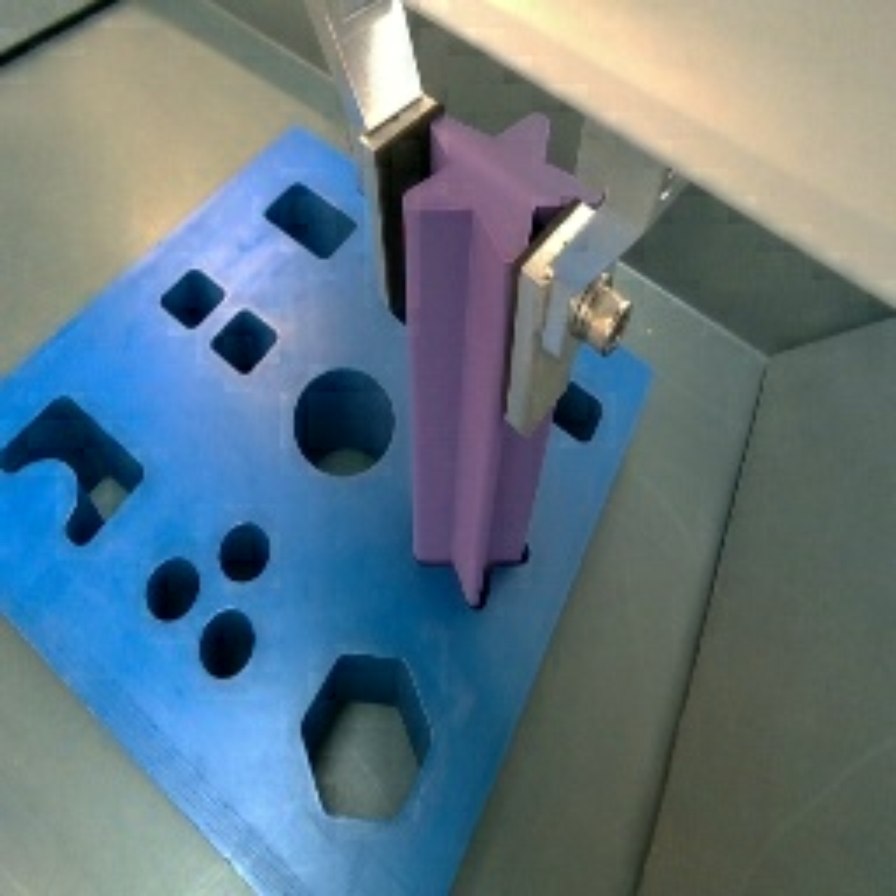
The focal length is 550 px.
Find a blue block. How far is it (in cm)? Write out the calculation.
Location: (180, 544)
Edges: (47, 347), (531, 682)
Apparent span = sqrt((531 - 47)^2 + (682 - 347)^2) = 589 px
Actual span: about 22.1 cm
Distance = focal length * actual span / apparent span = 550 * 22.1 / 589 = 20.6 cm
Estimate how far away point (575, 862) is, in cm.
21.3
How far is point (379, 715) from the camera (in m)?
0.23
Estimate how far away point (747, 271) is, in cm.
33.1
